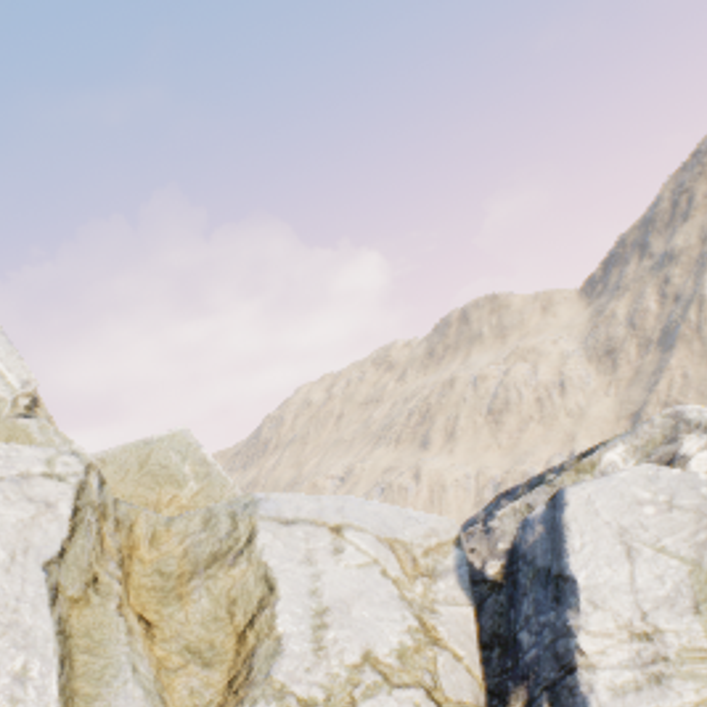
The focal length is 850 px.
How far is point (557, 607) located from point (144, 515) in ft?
16.7

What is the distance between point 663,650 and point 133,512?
6.17m

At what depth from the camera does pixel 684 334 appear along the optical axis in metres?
78.1

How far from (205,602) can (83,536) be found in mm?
1673

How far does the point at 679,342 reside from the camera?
78.1 metres

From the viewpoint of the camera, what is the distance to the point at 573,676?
323 inches

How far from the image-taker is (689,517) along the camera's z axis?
367 inches

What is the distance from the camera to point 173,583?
979 cm

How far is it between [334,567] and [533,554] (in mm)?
2350

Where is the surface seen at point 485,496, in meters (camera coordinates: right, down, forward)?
(11.43, 13.21, 76.99)

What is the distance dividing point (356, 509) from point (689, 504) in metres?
4.12

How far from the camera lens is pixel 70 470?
370 inches

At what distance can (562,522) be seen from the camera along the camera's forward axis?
9616 millimetres

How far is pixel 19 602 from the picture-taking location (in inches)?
290

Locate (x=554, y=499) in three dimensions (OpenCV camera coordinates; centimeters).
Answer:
(230, 177, 1020)

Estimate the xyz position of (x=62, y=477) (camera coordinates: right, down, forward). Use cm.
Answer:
(-333, 144, 922)

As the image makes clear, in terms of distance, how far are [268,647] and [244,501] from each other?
2421mm

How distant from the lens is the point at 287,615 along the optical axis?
9060 mm
